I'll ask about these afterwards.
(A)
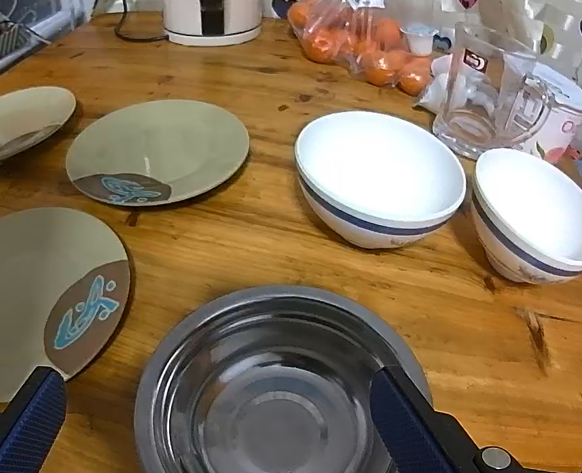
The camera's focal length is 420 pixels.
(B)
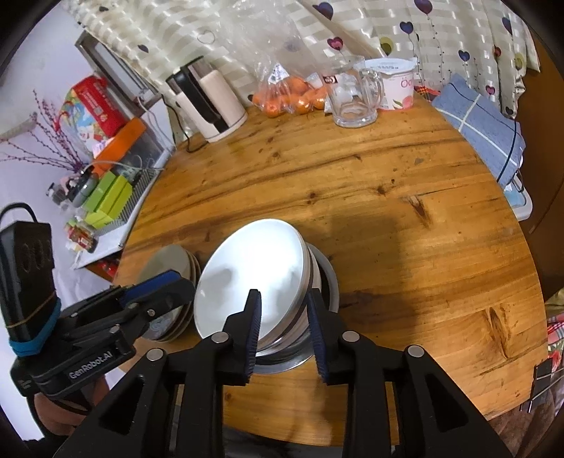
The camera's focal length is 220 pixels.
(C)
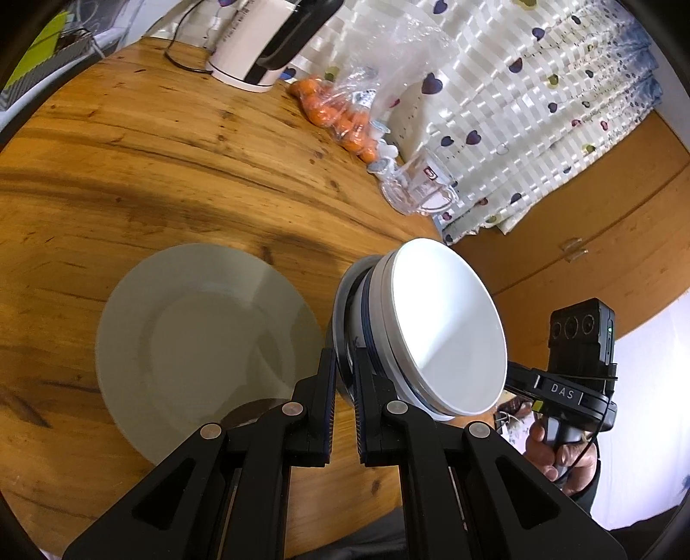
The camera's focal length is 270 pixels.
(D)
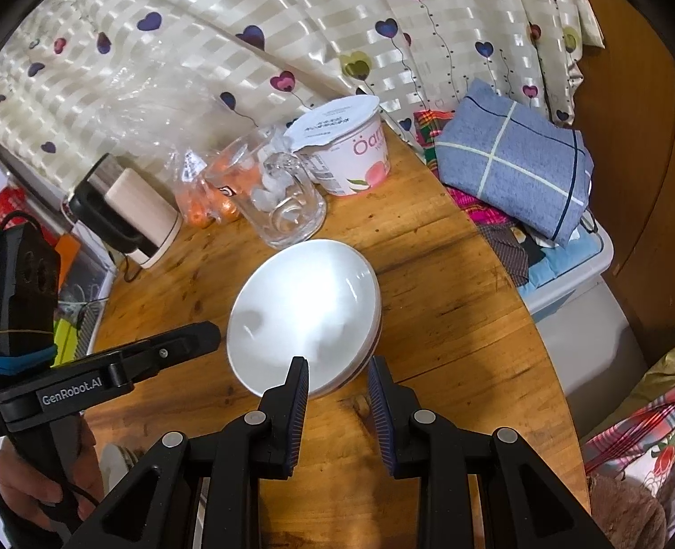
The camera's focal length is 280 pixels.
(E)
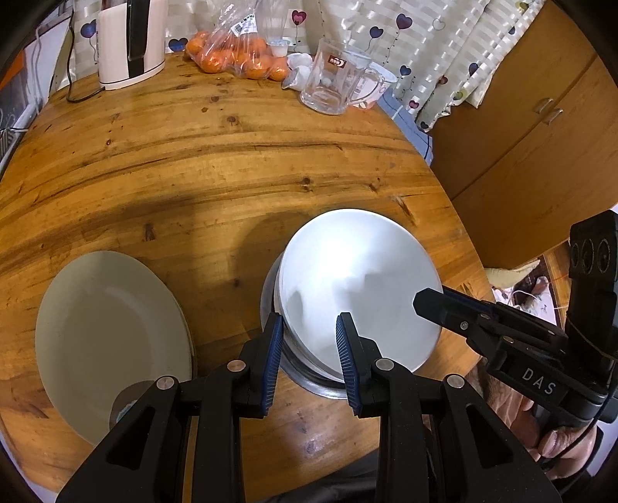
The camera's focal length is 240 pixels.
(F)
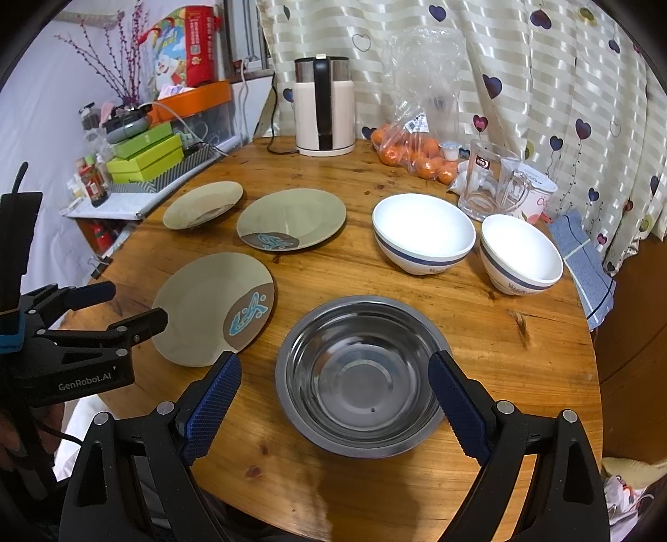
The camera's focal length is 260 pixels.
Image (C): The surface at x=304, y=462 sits 2.6 inches from the camera.
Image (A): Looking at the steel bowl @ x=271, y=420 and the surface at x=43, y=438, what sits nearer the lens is the surface at x=43, y=438.
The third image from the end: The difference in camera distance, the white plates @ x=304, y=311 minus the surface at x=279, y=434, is 4.6 inches.
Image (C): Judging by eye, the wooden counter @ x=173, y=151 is 7.9 inches from the camera.
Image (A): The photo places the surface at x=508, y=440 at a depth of 7.7 inches.
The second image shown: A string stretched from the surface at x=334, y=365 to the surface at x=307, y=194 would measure 9.6 inches.
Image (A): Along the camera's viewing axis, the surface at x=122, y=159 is 12.4 inches out.
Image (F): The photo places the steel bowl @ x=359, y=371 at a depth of 8.2 inches.
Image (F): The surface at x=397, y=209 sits 11.0 inches from the camera.
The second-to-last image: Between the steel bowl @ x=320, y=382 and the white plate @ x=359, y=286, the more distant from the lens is the white plate.
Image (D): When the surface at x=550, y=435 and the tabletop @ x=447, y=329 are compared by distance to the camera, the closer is the surface at x=550, y=435.
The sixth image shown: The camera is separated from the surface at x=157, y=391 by 7.5 inches.
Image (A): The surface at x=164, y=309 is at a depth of 9.3 inches.
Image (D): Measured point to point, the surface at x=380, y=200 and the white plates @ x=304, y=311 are 6.2 inches apart.
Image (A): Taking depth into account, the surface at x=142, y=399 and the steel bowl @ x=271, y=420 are 2.7 inches apart.
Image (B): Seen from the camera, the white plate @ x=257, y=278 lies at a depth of 6.9 inches.
